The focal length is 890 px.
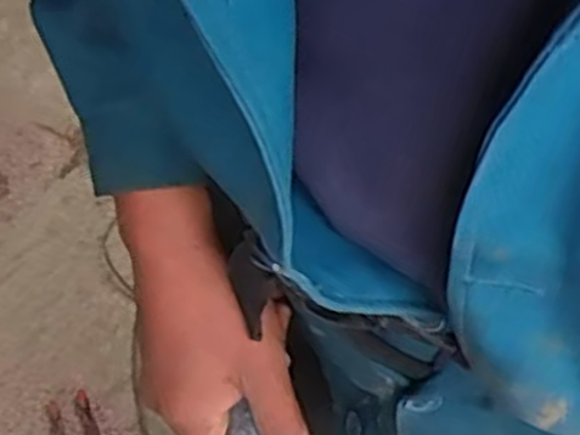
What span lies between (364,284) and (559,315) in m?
0.067

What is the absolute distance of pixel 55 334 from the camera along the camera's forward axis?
4.842ft

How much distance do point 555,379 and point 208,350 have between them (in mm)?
226

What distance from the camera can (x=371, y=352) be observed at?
0.418 meters

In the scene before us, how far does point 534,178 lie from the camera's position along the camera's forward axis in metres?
0.242

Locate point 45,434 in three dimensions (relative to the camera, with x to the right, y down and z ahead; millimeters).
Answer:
(-379, 338, 1402)

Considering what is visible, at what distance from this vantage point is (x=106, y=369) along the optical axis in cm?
144.3

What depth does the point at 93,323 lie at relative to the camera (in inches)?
58.44

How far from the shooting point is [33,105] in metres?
1.660

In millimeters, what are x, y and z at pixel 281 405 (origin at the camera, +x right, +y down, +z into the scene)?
(-4, 101, 478)

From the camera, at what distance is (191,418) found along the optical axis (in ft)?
1.564

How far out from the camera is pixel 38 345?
146.9cm

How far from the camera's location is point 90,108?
488 mm

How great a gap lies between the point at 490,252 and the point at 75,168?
1.406 meters

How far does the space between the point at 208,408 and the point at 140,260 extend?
8.7 cm

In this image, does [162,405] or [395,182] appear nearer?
[395,182]

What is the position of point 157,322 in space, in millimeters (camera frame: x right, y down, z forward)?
(-70, 56, 479)

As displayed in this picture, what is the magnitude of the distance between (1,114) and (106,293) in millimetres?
412

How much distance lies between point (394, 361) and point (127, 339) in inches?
43.74
